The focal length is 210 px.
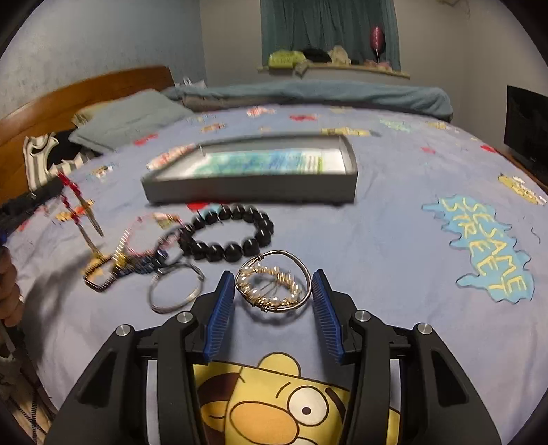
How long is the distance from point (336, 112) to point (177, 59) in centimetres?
185.8

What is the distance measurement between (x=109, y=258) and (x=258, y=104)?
115.8cm

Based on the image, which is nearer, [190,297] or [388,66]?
[190,297]

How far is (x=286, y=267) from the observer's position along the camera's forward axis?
15.7cm

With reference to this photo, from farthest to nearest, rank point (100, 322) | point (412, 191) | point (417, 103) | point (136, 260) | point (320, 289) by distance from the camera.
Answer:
point (417, 103) > point (412, 191) > point (136, 260) > point (100, 322) > point (320, 289)

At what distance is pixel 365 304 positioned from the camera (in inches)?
4.79

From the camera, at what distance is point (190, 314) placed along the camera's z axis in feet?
0.25

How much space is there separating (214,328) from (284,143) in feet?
1.20

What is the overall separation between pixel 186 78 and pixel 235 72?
0.58m

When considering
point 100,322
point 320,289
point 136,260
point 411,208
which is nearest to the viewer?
point 320,289

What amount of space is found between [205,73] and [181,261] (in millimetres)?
2679

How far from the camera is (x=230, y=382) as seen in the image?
0.307 feet

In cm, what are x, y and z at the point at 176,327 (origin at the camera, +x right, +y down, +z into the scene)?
(-3.7, 4.0, 6.8)

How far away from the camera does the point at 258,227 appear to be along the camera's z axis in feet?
0.64

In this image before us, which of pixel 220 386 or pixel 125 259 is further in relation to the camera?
pixel 125 259

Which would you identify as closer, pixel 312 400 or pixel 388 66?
pixel 312 400

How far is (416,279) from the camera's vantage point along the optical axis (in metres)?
0.13

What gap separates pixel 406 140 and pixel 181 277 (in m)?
0.55

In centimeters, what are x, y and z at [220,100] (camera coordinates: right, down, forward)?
(-32.5, -74.8, 112.8)

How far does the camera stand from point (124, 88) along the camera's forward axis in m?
1.03

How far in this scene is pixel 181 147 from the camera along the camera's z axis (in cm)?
55.2

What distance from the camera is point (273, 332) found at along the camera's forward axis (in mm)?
115

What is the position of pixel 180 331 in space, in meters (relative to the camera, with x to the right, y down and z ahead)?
(-0.034, 0.040, 0.066)
